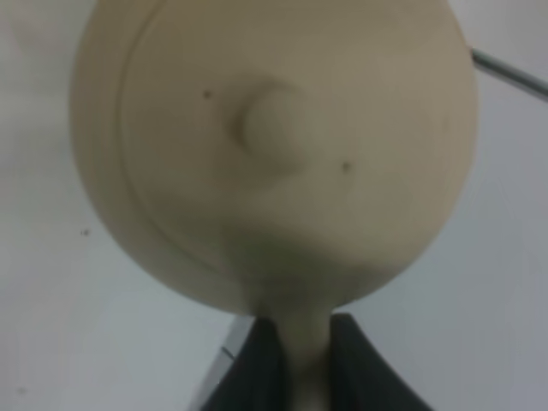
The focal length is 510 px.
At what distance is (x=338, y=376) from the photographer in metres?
0.097

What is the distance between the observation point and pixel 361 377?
8.9 centimetres

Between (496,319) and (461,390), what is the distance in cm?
7.9

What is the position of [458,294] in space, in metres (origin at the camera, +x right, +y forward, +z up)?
(0.158, 0.442, -0.073)

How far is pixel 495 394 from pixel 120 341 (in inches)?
12.62

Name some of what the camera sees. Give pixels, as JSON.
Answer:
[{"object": "brown teapot", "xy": [274, 146]}]

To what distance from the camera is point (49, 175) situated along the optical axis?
0.221 m

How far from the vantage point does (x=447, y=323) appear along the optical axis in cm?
45.3

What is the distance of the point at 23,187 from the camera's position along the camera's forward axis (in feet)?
0.698

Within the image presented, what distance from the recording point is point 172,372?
0.459 metres

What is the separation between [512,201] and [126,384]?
1.076 feet

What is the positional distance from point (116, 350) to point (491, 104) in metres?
0.321

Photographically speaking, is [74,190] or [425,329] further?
[425,329]

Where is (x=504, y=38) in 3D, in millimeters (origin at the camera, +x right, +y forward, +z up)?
(163, 365, 120)

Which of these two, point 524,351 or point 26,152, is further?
point 524,351

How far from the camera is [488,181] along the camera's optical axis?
1.325 feet

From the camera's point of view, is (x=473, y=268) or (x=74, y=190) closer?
(x=74, y=190)

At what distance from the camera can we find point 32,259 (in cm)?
24.1
